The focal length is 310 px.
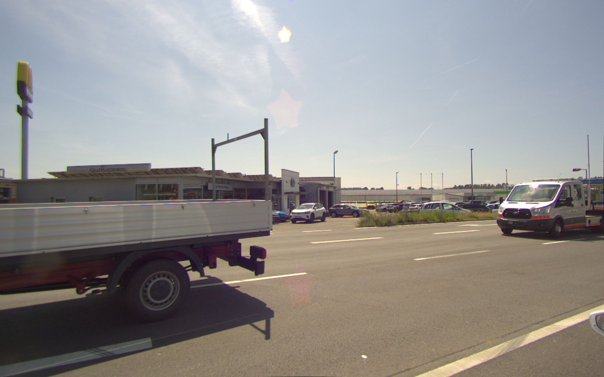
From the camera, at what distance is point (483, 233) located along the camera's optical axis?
12.3 meters

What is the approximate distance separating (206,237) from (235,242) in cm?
83

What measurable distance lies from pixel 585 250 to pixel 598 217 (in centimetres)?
732

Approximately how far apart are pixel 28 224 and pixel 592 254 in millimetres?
11095

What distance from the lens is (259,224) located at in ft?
14.2

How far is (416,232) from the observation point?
1239 centimetres

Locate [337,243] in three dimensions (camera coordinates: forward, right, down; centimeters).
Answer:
(973, 103, 159)

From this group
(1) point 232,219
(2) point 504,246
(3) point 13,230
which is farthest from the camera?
(2) point 504,246

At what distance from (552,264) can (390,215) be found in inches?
398

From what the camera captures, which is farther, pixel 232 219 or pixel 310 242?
pixel 310 242

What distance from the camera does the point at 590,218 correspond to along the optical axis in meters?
13.3

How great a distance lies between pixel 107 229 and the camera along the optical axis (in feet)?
10.7

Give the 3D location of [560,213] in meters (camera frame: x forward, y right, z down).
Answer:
(12.03, 9.94, 0.84)

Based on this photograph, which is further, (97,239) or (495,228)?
(495,228)

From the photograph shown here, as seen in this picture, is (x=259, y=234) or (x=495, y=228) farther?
(x=495, y=228)

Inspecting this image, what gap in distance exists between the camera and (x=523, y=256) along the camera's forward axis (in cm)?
762

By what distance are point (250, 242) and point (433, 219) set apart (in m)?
16.0

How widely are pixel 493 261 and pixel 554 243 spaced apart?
467 centimetres

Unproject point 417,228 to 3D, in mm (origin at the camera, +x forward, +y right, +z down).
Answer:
(14007, 5139, 1632)

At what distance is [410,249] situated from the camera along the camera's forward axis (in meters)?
8.55

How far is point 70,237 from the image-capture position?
10.0ft

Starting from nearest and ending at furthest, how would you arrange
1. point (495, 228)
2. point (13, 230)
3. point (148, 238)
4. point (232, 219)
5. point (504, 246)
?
1. point (13, 230)
2. point (148, 238)
3. point (232, 219)
4. point (504, 246)
5. point (495, 228)

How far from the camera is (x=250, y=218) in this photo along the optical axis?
428cm
